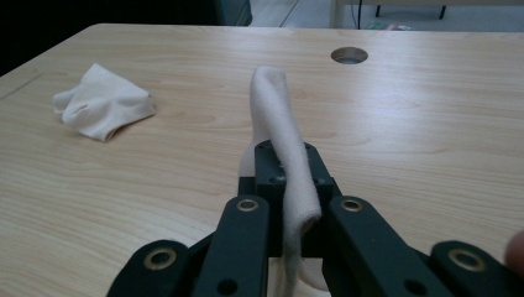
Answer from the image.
100 millimeters of clearance, enough for the crumpled pale peach cloth at pixel (101, 103)? Write 1 for yes and 0 for no. 1
Tell me how far into the scene the crumpled pale peach cloth at pixel (101, 103) sits, measured from the camera. I need it in mm. 308 millimeters
